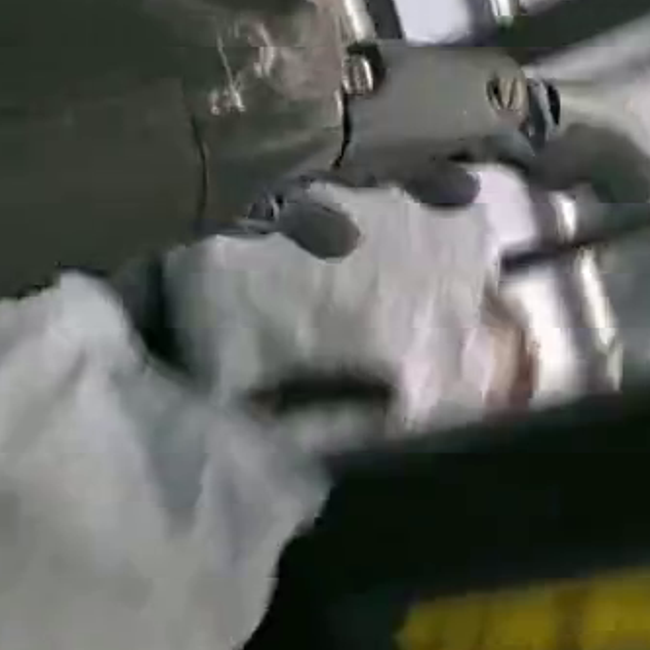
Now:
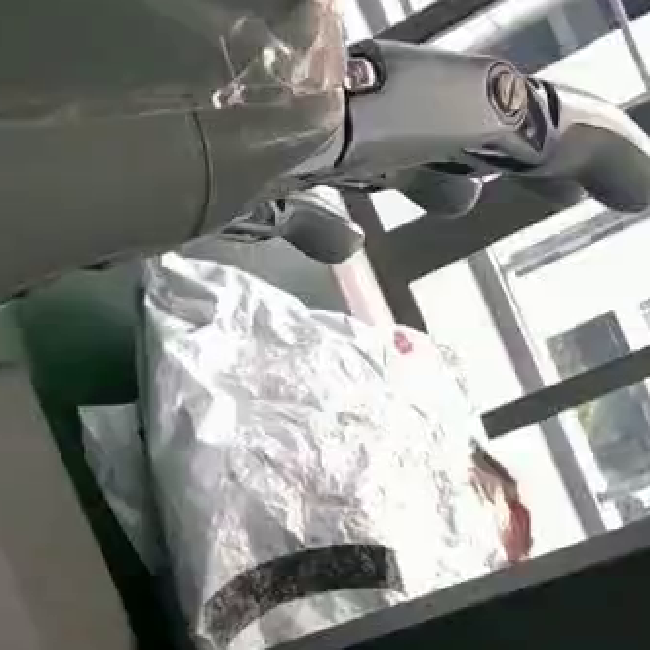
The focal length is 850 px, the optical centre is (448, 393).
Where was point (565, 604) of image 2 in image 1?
[568, 429]
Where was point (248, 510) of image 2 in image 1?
[263, 324]
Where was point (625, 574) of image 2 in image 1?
[629, 405]
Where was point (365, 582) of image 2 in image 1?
[374, 403]
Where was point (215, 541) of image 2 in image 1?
[230, 352]
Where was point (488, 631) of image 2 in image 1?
[492, 450]
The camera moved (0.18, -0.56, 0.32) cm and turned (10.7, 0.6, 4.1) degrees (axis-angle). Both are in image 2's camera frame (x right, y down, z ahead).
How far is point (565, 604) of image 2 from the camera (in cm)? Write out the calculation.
Match in image 1: (568, 429)
Lens distortion: small
Without the rotation = (568, 429) rotated by (-10.7, -0.6, -4.1) degrees = (570, 582)
Parallax in y = 582 − 604 = -22 px
Pixels from centre = 582 − 393 = 189 px
Depth = (focal length × move down − pixels from centre × move ahead) / parallax = (850 × (-0.56) − 189 × 0.32) / (-22) = (-476 − 60.48) / (-22) = -536.48 / (-22) = 24.4 cm
